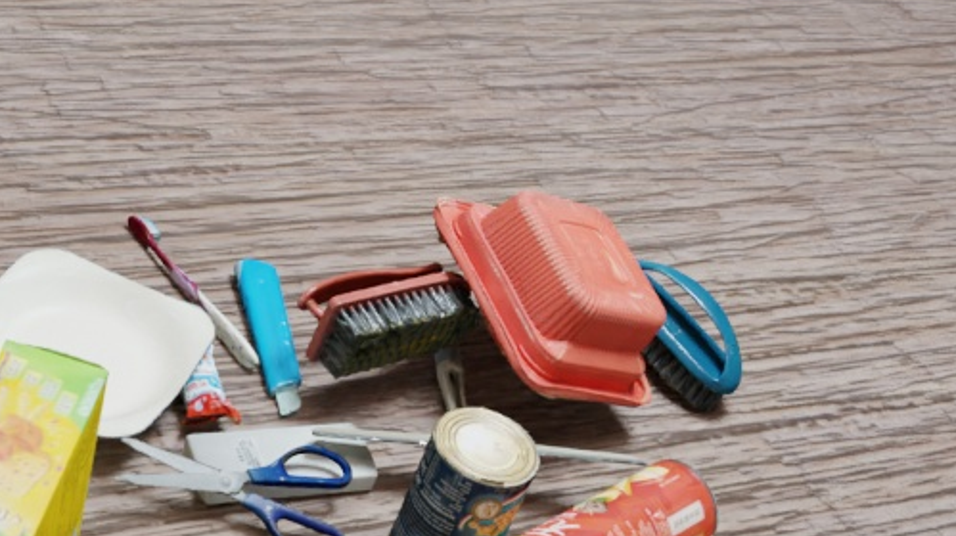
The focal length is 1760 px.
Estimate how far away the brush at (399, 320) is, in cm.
131.4
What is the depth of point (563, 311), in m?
1.293
